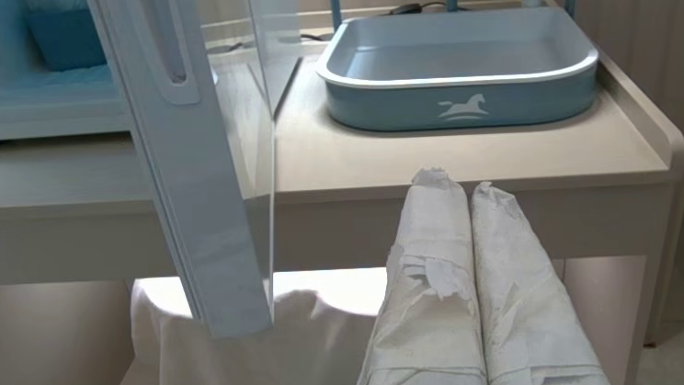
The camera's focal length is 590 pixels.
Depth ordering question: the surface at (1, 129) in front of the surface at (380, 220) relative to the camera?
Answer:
No.
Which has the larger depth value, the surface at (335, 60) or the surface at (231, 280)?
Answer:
The surface at (335, 60).
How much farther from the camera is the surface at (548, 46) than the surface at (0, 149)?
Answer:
0.127 m.
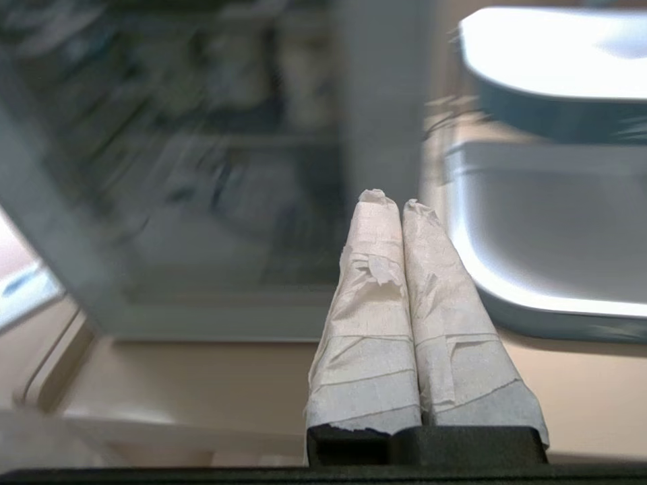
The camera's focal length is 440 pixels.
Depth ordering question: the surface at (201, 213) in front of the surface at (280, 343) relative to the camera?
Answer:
Yes.
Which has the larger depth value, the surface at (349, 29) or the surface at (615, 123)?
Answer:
The surface at (615, 123).
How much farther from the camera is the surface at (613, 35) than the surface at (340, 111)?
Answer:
0.146 m.
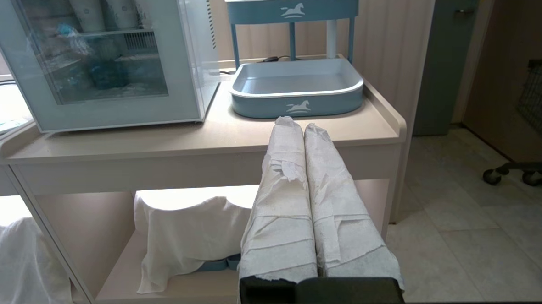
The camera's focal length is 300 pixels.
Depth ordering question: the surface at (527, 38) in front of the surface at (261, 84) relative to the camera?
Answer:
No.
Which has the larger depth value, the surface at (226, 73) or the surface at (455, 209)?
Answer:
The surface at (455, 209).
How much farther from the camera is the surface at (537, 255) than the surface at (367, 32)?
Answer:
0.237 m.
